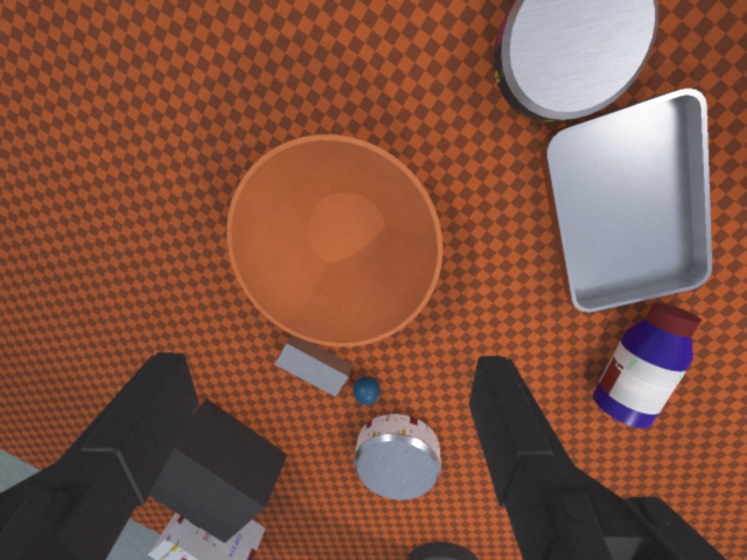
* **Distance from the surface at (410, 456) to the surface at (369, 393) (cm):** 7.3
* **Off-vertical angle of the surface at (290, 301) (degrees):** 33
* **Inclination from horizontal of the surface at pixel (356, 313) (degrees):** 55
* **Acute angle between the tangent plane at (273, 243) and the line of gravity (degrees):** 38
